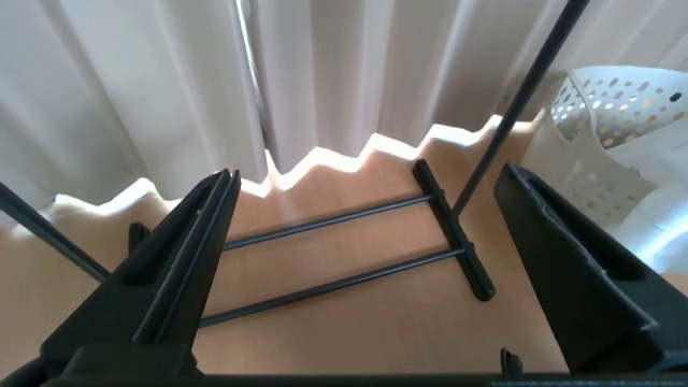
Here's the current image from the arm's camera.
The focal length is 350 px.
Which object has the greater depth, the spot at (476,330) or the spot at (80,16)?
The spot at (476,330)

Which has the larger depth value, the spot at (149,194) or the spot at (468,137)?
The spot at (468,137)

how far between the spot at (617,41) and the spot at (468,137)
44.5 cm

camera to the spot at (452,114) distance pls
103.2 cm

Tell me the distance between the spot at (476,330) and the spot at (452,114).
59.9 cm

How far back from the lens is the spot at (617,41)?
93.1 cm

